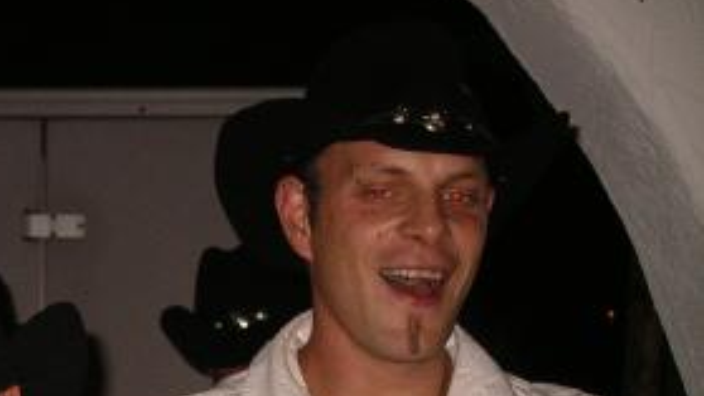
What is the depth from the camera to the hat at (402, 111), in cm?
220.0
